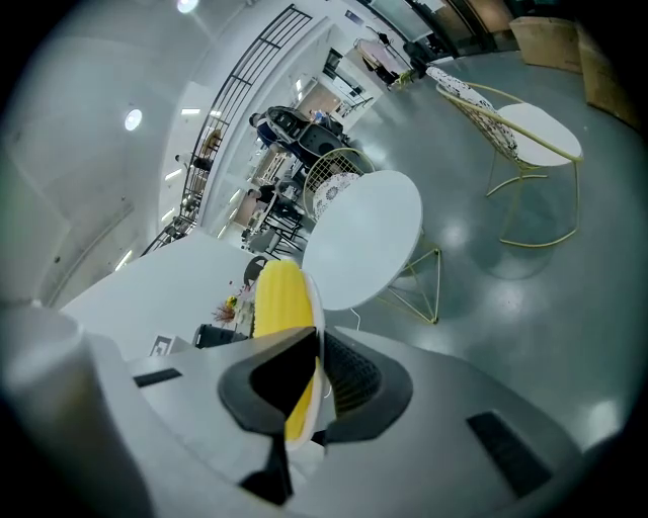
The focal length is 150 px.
I need to know: is the point at (389, 234) nearer the camera than the point at (360, 320) is? Answer: yes
I need to know: is the point at (366, 225) nearer the camera than the point at (366, 265) is? Answer: no
I need to know: is the point at (215, 158) nearer the camera than the point at (228, 289) is? Answer: no
What is the depth value of the point at (225, 224)? Give it in mm. Answer: 4899 mm
In the actual world, the point at (225, 224) is how far from the point at (389, 234)? Give it in mm. Answer: 5933 mm
